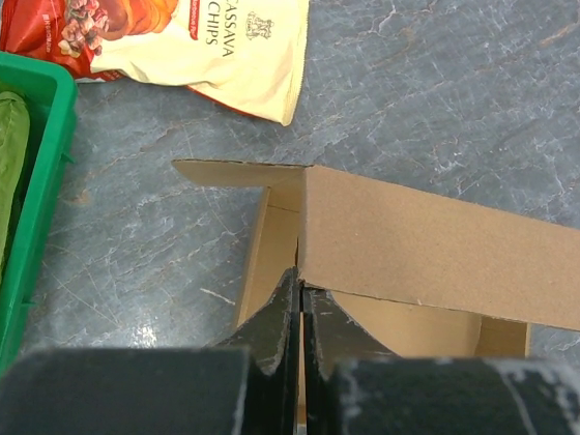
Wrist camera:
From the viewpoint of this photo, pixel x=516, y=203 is 45.2 cm away.
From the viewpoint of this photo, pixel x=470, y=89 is 46.6 cm away.
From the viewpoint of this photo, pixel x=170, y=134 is 39.3 cm away.
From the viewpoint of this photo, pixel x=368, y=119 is 43.4 cm away.
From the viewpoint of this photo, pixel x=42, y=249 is 35.3 cm away.
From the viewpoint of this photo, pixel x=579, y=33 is 51.3 cm away.
